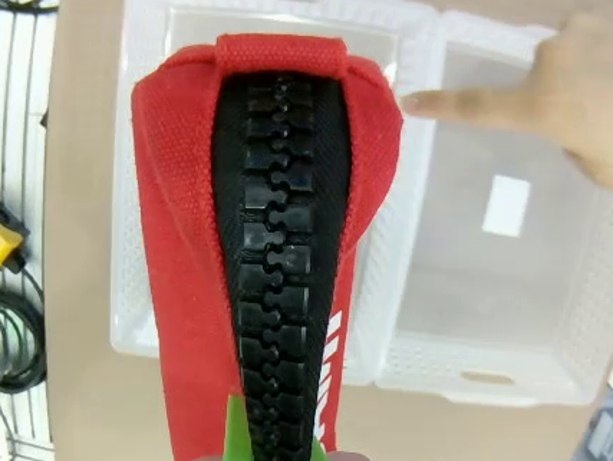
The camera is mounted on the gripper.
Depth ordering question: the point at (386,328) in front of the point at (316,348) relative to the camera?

nope

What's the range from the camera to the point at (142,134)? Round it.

approx. 11 cm

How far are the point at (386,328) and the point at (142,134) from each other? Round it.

approx. 31 cm

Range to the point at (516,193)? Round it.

approx. 43 cm

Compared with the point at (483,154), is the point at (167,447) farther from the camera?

yep

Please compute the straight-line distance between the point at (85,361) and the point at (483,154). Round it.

approx. 42 cm

